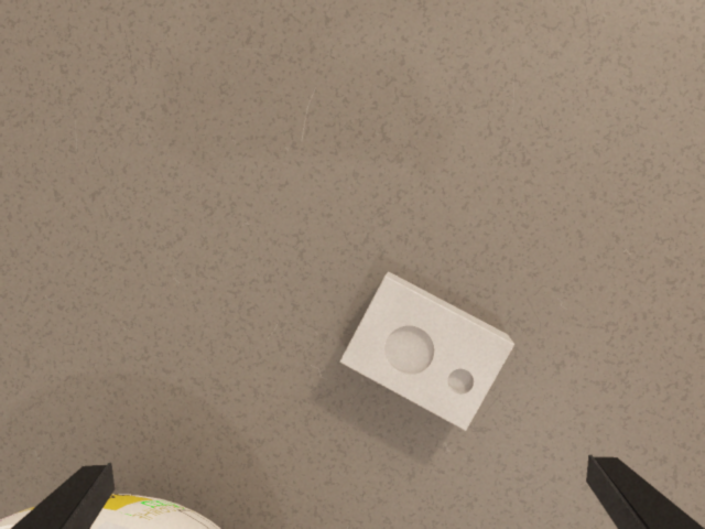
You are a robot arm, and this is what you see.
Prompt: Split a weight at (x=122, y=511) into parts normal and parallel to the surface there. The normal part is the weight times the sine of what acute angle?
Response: 11 degrees

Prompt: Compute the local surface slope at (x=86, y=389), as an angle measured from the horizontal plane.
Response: 0 degrees

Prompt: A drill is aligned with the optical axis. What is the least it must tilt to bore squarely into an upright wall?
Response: 82 degrees

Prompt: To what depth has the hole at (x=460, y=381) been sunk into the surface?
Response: 0.005 m

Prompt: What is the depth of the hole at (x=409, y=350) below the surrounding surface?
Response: 0.003 m

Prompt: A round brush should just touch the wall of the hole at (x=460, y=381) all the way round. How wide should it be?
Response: 0.012 m

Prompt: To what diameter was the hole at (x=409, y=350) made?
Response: 0.023 m

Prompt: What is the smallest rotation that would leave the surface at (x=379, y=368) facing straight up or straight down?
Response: 0 degrees

